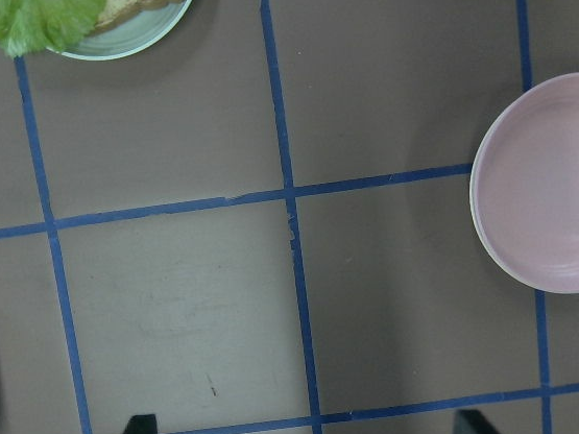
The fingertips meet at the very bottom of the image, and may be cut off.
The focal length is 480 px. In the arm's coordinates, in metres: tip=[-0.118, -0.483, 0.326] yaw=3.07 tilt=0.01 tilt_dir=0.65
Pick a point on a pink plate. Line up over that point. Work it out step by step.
Pink plate: at (534, 168)
Going straight down, the gripper lands at: (280, 268)
Gap right in the picture: about 0.248 m
Gap up in the picture: about 0.098 m
Picture right, in the arm's axes = (cos(yaw), sin(yaw)) = (cos(3.07), sin(3.07)) = (-0.997, 0.072)
Picture up, in the arm's axes = (-sin(yaw), cos(yaw)) = (-0.072, -0.997)
Move = gap right * picture right + gap up * picture up = 0.248 * (-0.997, 0.072) + 0.098 * (-0.072, -0.997) = (-0.254, -0.080) m
Target = tip + move = (-0.118, -0.483) + (-0.254, -0.080) = (-0.372, -0.563) m
Length of the move = sqrt((-0.254)^2 + (-0.080)^2) = 0.266 m
Lined up to begin with (within 0.02 m)? 0.266 >= 0.02, so no
